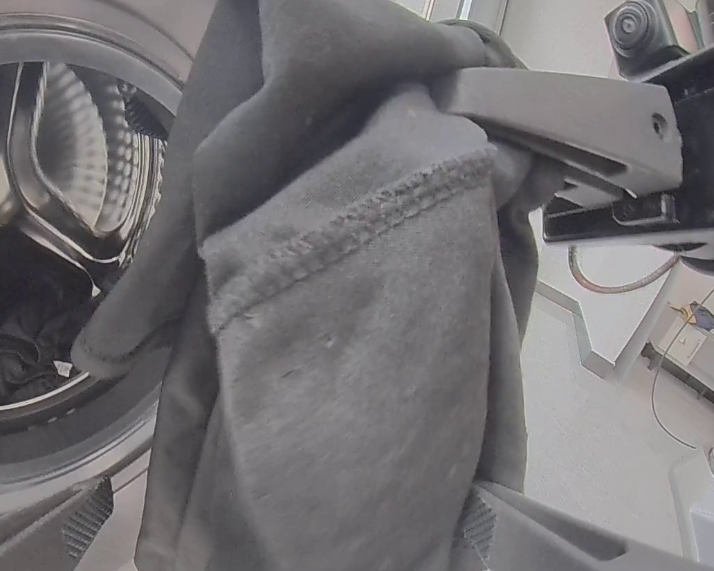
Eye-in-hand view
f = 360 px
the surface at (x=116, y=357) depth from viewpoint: 10.2 cm
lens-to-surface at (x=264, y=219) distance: 6.4 cm
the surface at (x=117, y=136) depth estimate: 42.1 cm
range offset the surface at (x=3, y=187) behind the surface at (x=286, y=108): 22.2 cm
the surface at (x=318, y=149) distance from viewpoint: 7.2 cm
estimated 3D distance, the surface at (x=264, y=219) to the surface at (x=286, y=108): 2.2 cm
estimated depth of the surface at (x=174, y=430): 8.5 cm
